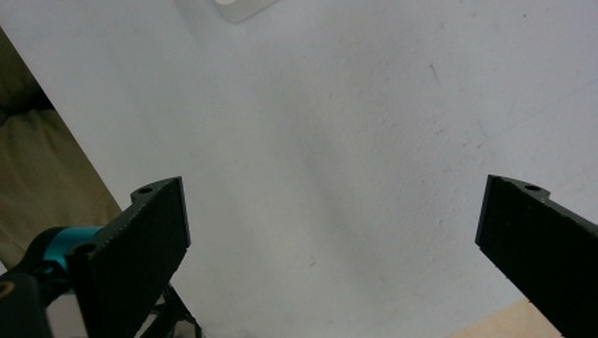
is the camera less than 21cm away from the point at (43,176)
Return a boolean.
false
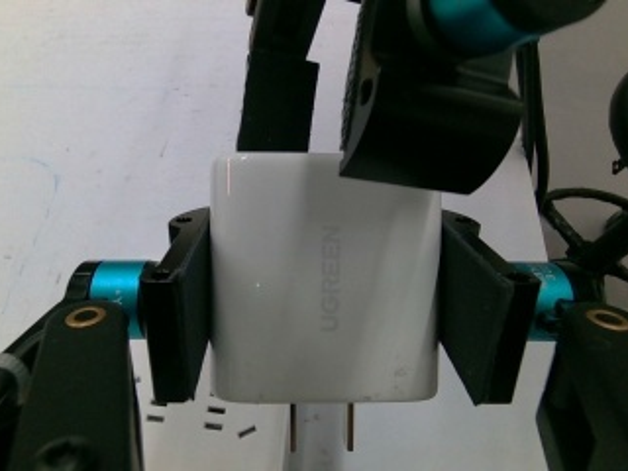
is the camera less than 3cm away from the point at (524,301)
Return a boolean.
false
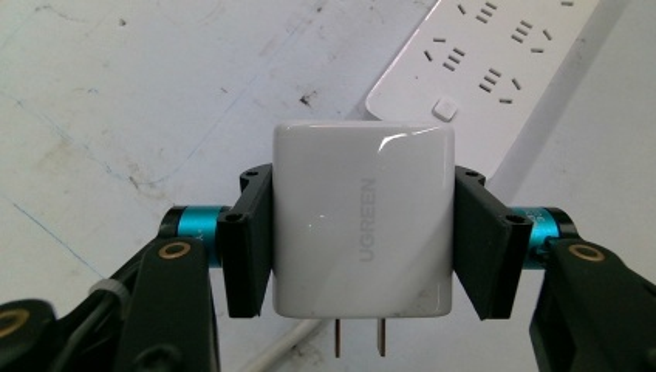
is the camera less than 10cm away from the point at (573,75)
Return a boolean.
false
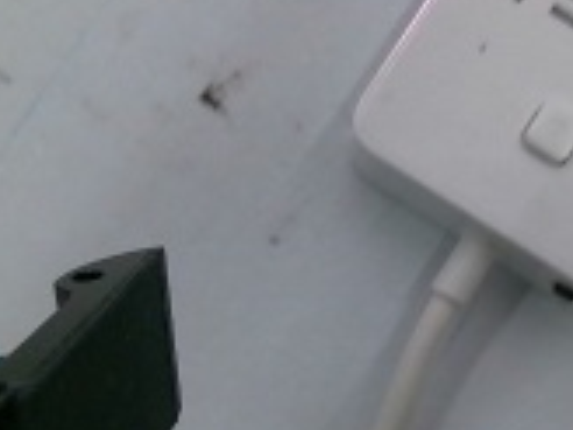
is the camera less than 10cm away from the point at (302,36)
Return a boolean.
false
